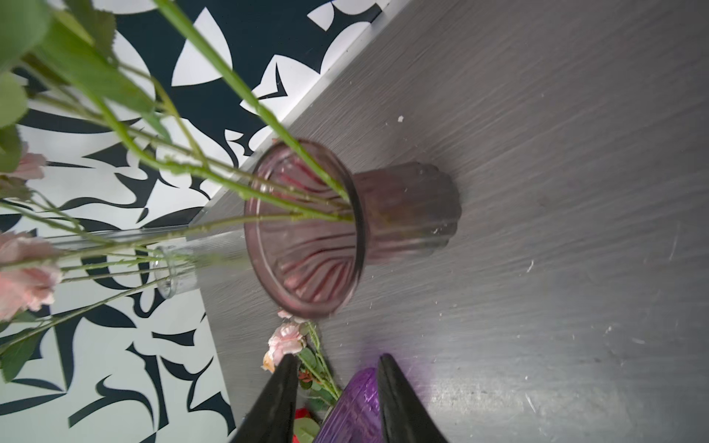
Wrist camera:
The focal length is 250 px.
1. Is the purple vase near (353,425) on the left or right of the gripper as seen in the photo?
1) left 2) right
2) right
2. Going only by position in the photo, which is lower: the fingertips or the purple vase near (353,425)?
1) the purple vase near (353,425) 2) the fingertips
1) the purple vase near (353,425)
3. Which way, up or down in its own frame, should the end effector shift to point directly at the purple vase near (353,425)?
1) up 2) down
2) down
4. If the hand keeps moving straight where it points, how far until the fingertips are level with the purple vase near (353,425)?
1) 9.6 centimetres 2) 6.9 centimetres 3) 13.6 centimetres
1) 9.6 centimetres
